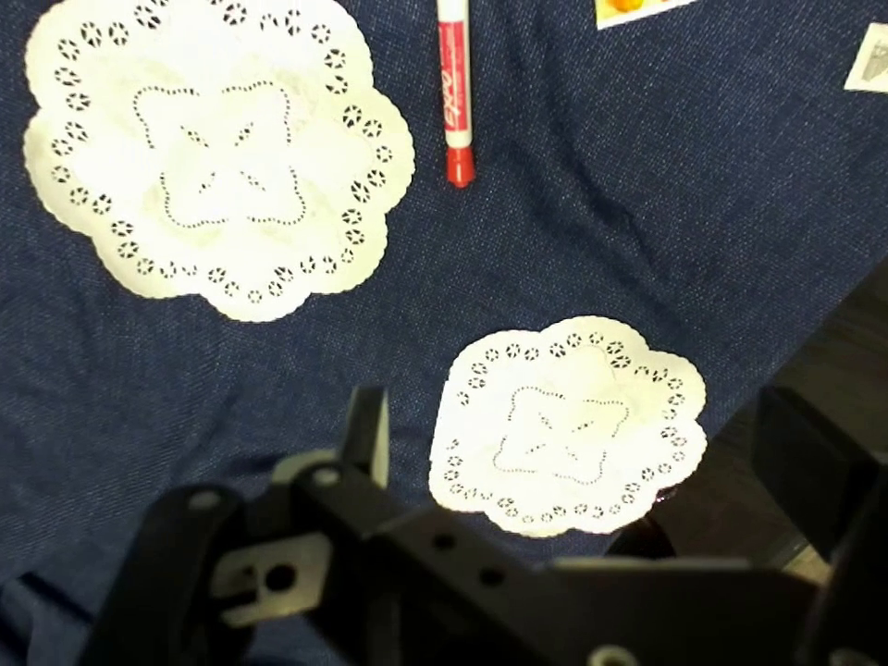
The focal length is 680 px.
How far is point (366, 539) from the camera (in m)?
0.094
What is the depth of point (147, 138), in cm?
44.2
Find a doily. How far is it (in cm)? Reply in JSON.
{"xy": [218, 146], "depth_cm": 44.4}
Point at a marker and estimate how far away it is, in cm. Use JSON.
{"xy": [457, 141], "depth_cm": 43.1}
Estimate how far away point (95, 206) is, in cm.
46.7
